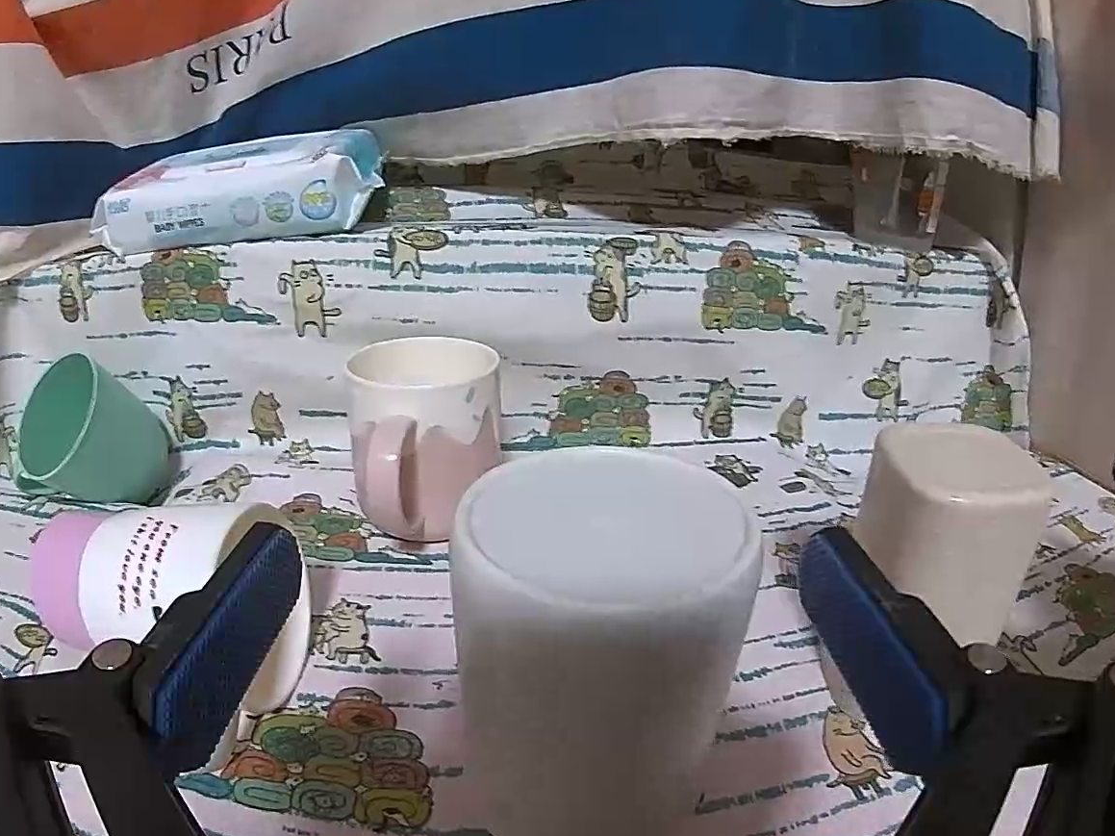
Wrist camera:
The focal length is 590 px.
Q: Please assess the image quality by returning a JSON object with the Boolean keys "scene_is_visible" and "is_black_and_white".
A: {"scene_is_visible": true, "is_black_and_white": false}
Q: When you look at this picture and think about how far things are from the camera, which would you say is nearer, the pink-and-white mug at pixel (424, 437) or the cream squarish cup at pixel (949, 533)?
A: The cream squarish cup
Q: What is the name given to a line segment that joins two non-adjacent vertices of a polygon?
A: A line segment joining two non-adjacent vertices of a polygon is called a diagonal.
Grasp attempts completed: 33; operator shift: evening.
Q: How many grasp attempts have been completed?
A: 33 grasp attempts
Q: Give me the range from the camera to the pink-based white cup at pixel (164, 581).
A: Around 0.15 meters
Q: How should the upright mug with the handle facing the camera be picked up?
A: Grasp it gently by the handle or around its body while keeping it upright.
Q: Could you tell me the width of the pink-and-white mug at pixel (424, 437)?
A: Around 0.08 meters
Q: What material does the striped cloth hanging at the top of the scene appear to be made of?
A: Woven fabric
